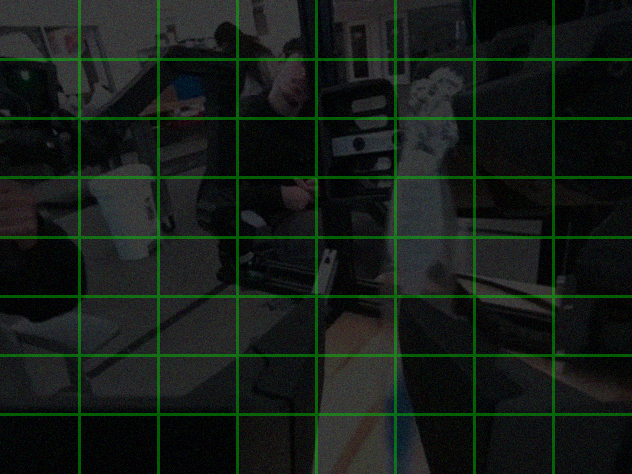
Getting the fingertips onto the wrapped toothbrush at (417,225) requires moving 0.014 metres to the right, 0.020 metres up and 0.009 metres forward.
